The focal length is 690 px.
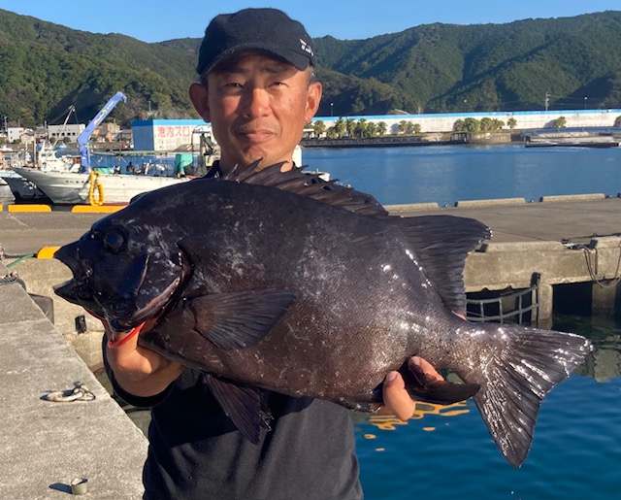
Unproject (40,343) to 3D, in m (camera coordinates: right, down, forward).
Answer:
(-2.30, 0.79, 5.86)

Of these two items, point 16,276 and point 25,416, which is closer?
point 25,416

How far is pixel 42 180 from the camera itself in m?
28.4

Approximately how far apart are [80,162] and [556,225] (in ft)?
81.9

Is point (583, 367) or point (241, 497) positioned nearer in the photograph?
point (241, 497)

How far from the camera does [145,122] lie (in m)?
71.1

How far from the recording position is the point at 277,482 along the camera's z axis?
2.16 meters

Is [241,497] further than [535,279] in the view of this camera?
No

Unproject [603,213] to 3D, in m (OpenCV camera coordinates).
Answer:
(8.03, -1.01, 18.92)

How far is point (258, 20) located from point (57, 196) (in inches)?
1111

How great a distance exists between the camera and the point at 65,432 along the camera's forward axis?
4082mm

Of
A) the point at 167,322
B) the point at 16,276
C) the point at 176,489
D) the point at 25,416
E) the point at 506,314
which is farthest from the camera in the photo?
the point at 506,314

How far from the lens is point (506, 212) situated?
19.8m

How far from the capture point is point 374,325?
77.5 inches

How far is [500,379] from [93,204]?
24795 mm

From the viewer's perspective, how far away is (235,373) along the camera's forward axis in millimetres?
1889

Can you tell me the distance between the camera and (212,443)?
85.0 inches

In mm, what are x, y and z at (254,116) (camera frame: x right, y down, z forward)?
(-184, -441, 2268)

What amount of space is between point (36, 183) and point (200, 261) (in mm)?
29077

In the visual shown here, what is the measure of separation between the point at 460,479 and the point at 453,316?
5.97 metres

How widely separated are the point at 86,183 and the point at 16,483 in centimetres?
2544

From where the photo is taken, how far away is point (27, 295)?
7645 mm

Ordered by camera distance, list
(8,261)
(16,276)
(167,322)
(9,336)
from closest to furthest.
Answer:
(167,322) → (9,336) → (16,276) → (8,261)
